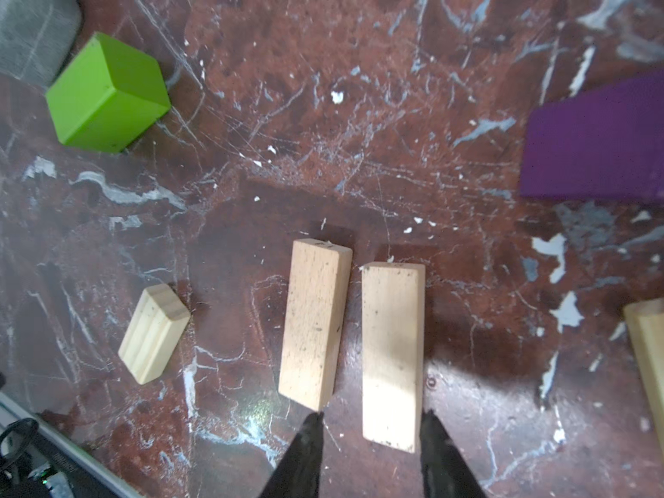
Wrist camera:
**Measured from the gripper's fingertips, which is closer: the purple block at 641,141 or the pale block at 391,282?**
The pale block

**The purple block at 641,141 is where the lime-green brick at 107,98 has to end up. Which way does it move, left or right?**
Right

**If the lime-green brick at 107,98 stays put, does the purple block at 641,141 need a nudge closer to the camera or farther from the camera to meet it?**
Farther

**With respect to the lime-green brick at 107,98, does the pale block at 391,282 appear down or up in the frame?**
Down

